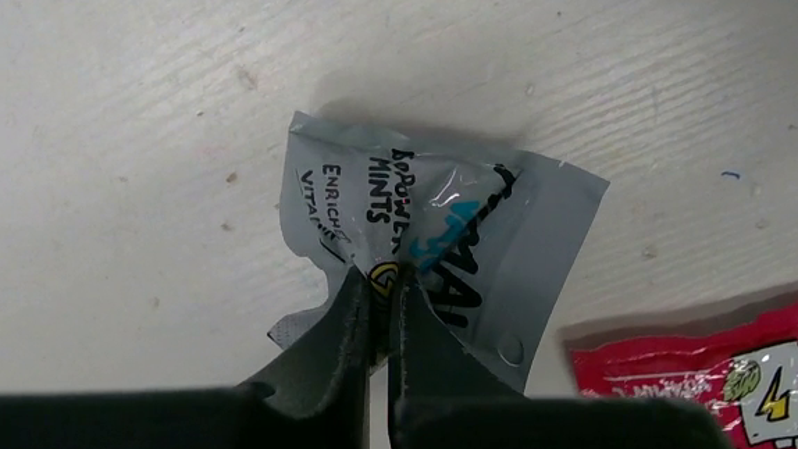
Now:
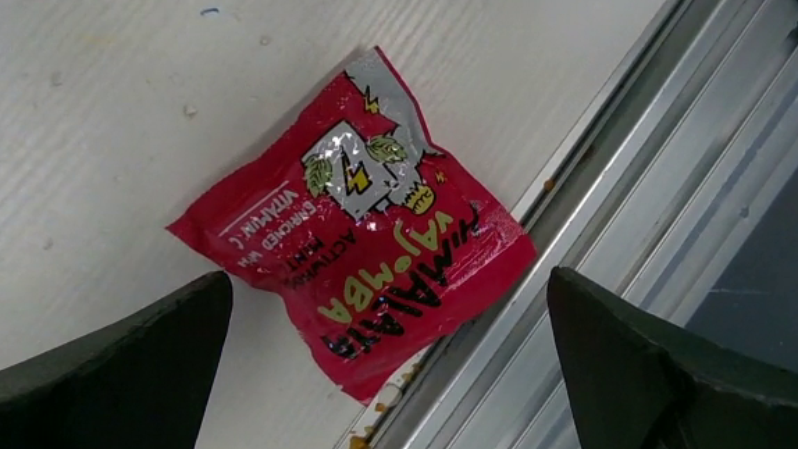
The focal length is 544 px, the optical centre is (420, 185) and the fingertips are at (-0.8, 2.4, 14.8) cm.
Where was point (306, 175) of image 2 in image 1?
[729, 376]
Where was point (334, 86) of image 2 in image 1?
out of view
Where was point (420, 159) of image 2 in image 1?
out of view
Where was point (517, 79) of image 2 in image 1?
out of view
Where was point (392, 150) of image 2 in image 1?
out of view
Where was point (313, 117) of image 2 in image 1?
[768, 323]
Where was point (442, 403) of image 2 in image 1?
out of view
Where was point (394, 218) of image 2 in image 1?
out of view
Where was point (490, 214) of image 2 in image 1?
out of view
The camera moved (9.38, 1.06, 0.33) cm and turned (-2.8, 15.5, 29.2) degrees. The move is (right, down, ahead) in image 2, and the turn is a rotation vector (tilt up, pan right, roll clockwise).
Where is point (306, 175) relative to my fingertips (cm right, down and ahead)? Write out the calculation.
In image 1: (729, 376)
Lens distortion: small
Corrected for the turn = (729, 376) rotated by (2.8, -15.5, -29.2) degrees = (599, 209)
Parallax in x = 599 − 306 = 293 px
Pixels from centre = 599 − 420 = 179 px
Depth = (focal length × move right − pixels from centre × move ahead) / parallax = (544 × 9.38 − 179 × 0.33) / 293 = (5102.72 − 59.07) / 293 = 5043.65 / 293 = 17.2 cm
Right of the camera = (x − centre x) × depth / focal length = (306 − 420) × 17.2 / 544 = -3.6 cm
Down from the camera = (y − centre y) × depth / focal length = (175 − 185) × 17.2 / 544 = -0.3 cm
Offset = (right, down, depth) − fingertips = (-3.6, -0.3, 17.2) − (-0.8, 2.4, 14.8) = (-2.8, -2.7, 2.4) cm
Would the fingertips close on that exact spot? no
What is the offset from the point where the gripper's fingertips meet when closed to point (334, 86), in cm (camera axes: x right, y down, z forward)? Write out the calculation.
In image 1: out of view, so can't triangulate
Estimated depth ≈ 17.2 cm
Right of the camera = (x − centre x) × depth / focal length = (334 − 420) × 17.2 / 544 = -2.7 cm
Down from the camera = (y − centre y) × depth / focal length = (86 − 185) × 17.2 / 544 = -3.1 cm
Offset = (right, down, depth) − fingertips = (-2.7, -3.1, 17.2) − (-0.8, 2.4, 14.8) = (-1.9, -5.5, 2.4) cm
Would the fingertips close on that exact spot? no
